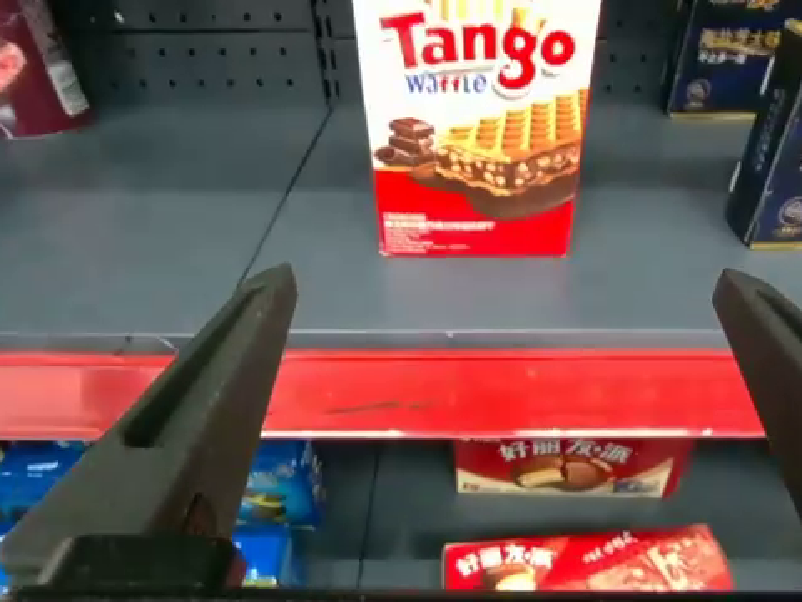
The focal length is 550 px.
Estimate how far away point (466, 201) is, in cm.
26.0
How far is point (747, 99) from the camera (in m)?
0.42
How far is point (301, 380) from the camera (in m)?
0.23
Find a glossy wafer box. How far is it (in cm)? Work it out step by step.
Position in the image: (477, 124)
Opposite edges: (368, 128), (585, 128)
Size in pixels = 585 - 368 = 217 px
Physical size: about 9.5 cm
Distance from the camera = focal length * physical size / size in pixels = 550 * 9.5 / 217 = 24.1 cm
